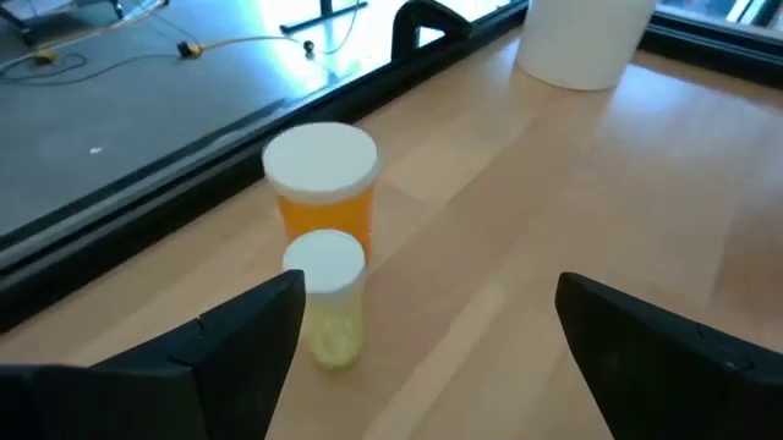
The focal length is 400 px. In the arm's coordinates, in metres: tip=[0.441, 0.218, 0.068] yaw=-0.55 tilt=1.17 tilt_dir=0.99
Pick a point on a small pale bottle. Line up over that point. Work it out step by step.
Small pale bottle: pixel (324, 252)
Where the gripper would land: (407, 402)
Error right in the picture ≈ -0.033 m
Error up in the picture ≈ 0.022 m
Picture right, in the arm's axes = (cos(yaw), sin(yaw)) = (cos(-0.55), sin(-0.55)) = (0.853, -0.523)
Picture up, in the arm's axes = (-sin(yaw), cos(yaw)) = (0.523, 0.853)
Move = error right × picture right + error up × picture up = -0.033 × (0.853, -0.523) + 0.022 × (0.523, 0.853) = (-0.017, 0.036) m
Target = tip + move = (0.441, 0.218) + (-0.017, 0.036) = (0.424, 0.254) m
Length of the move = √((-0.017)² + 0.036²) = 0.040 m
Lined up before moving (within 0.02 m)? 0.040 ≥ 0.02, so no
